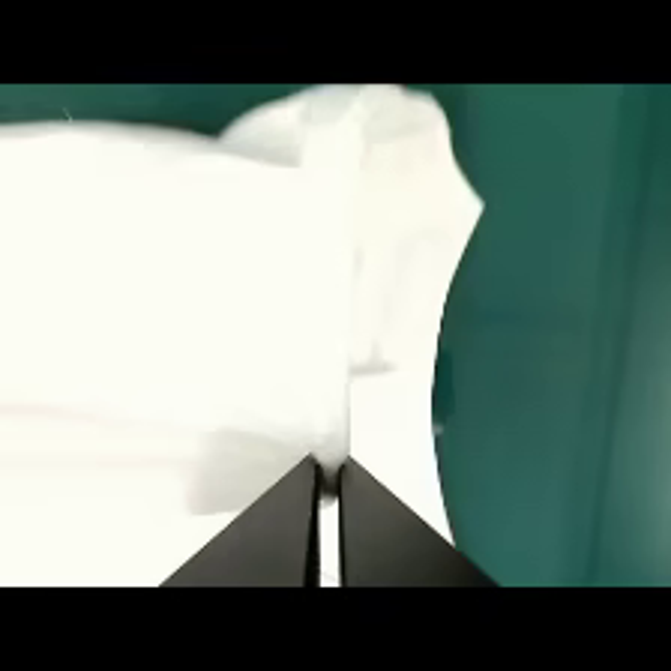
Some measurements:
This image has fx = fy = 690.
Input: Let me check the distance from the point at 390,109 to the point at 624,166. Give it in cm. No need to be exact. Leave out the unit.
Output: 10
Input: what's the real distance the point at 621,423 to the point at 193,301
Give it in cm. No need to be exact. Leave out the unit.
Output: 19
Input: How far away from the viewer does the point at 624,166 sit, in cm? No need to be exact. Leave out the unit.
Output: 28
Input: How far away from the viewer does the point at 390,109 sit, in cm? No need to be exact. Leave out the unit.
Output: 26
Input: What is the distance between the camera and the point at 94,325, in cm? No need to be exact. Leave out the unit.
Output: 26
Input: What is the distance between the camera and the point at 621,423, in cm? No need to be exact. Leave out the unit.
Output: 29
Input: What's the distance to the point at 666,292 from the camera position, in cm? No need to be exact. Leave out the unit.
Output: 28
